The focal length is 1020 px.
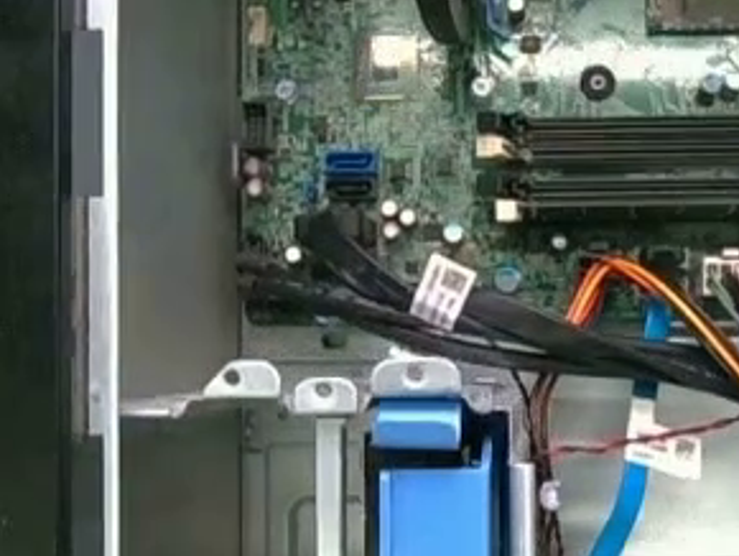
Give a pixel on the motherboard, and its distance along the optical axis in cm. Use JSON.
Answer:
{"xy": [727, 11], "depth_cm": 32.8}

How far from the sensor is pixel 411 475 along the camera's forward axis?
19.7 cm

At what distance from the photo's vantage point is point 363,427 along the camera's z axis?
0.685ft

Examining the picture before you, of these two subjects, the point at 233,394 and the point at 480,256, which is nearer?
the point at 233,394

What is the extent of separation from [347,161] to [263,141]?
2.9 centimetres

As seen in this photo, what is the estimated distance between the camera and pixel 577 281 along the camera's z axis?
329 millimetres

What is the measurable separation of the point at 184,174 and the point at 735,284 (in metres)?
0.161

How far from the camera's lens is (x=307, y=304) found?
297 millimetres

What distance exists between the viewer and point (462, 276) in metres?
0.265

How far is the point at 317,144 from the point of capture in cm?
34.9

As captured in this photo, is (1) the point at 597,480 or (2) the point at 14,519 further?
(1) the point at 597,480

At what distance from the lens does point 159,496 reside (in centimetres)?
28.0

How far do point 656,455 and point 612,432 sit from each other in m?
0.061

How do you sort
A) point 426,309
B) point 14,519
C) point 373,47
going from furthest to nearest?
point 373,47, point 426,309, point 14,519

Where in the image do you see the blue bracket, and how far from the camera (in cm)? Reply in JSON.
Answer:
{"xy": [426, 508], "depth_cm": 19.6}

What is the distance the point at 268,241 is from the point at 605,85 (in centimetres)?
12.4

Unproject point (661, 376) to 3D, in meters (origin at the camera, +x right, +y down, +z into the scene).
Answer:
(0.082, 0.028, 0.276)

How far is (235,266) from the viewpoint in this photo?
1.093 feet

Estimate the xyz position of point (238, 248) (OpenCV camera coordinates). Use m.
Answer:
(-0.042, -0.009, 0.343)
